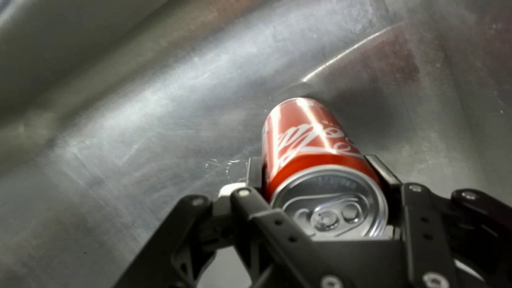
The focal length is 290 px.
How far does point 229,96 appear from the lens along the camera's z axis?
24.1cm

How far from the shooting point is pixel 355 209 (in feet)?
0.439

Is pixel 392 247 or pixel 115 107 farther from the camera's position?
pixel 115 107

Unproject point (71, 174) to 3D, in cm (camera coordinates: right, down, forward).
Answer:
(-19.2, 3.4, 29.8)

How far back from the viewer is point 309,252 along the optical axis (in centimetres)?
7.9

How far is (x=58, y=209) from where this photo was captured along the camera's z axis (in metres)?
0.284

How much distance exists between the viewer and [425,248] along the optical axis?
8.0cm

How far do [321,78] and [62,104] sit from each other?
9.19 inches

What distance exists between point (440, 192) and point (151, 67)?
25.6 cm

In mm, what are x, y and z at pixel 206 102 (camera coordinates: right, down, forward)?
(-44, -33, 248)

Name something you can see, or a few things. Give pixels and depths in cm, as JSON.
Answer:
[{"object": "can", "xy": [308, 136], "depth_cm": 15.2}]

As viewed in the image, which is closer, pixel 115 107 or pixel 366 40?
pixel 366 40

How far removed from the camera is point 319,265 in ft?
0.242

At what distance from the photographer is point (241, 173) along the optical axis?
275mm

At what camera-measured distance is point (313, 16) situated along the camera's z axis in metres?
0.200

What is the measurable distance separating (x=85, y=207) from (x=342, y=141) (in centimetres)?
28.2

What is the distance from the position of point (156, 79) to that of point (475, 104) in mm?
233

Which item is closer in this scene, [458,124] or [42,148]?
[458,124]
